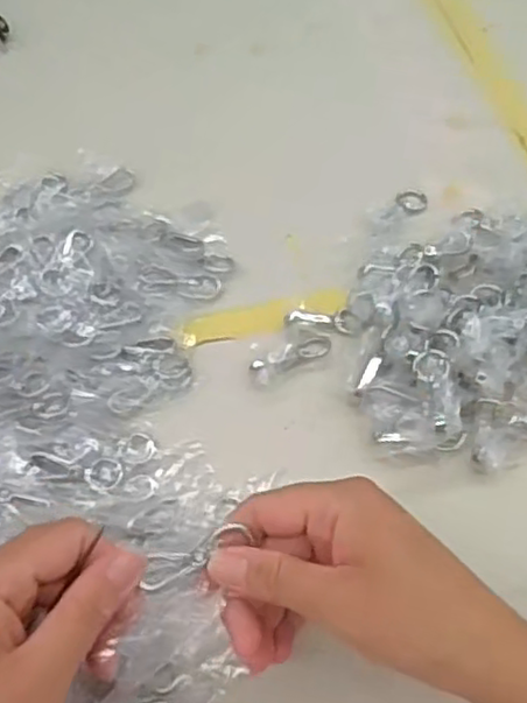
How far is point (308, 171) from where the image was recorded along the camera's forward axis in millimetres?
616

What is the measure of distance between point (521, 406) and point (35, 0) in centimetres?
60.6

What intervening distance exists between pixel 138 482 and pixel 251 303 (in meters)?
0.150

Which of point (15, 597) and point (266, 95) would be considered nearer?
point (15, 597)

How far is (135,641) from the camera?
40.8 centimetres

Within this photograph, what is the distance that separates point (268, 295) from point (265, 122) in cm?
19.2

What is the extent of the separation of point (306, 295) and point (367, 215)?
8.1cm

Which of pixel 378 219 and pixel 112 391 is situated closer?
pixel 112 391

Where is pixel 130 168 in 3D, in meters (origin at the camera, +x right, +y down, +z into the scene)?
(-0.106, -0.146, 0.619)

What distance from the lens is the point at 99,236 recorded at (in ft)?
1.817

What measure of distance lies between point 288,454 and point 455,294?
156 millimetres

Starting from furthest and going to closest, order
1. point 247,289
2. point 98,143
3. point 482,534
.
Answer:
point 98,143
point 247,289
point 482,534

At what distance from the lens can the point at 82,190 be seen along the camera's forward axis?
607 mm

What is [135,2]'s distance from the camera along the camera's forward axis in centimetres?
76.0

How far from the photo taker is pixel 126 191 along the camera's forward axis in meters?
0.610

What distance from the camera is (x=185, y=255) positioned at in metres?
0.559

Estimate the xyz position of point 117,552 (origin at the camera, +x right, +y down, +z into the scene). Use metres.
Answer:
(-0.066, 0.091, 0.349)

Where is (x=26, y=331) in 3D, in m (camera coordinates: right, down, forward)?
(-0.156, -0.013, 0.515)

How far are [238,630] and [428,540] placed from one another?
0.320 feet

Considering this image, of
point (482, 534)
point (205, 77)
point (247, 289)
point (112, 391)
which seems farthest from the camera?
point (205, 77)

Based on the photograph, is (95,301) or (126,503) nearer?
(126,503)

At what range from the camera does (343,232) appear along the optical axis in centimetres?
57.0

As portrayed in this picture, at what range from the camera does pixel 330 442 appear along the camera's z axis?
1.579 ft
